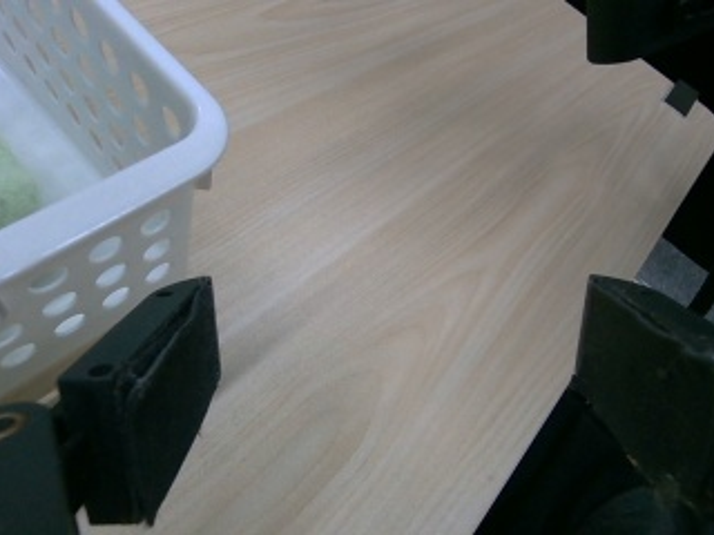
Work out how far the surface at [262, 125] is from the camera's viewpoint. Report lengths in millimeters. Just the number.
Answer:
240
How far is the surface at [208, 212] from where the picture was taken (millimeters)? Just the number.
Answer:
205
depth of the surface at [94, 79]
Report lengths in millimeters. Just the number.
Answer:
154
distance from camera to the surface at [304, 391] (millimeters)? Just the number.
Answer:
178
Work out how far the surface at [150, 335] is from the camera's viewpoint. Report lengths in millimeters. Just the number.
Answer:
69
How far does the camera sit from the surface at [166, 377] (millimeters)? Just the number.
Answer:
71
